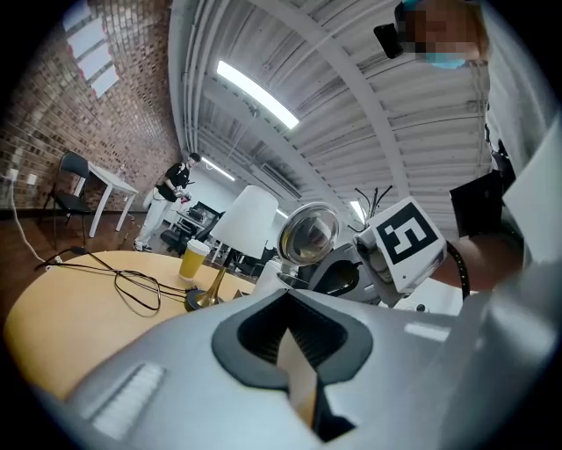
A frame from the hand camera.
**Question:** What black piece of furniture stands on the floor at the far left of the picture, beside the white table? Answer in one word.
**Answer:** Chair

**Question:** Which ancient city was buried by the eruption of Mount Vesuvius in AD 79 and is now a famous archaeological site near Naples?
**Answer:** The Roman city of Pompeii was buried by that eruption.

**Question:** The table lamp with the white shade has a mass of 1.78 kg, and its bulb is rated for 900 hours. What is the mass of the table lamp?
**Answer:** The table lamp has a mass of 1.78 kg.

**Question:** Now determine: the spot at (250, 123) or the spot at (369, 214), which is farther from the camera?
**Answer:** The spot at (250, 123).

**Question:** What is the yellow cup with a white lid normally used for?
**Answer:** Holding a drink

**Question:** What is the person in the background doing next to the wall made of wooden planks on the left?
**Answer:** The wall on the left is made of brick, not wooden planks.

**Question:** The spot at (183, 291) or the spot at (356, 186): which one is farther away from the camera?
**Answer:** The spot at (356, 186).

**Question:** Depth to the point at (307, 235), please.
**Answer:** Approx. 0.7 ft.

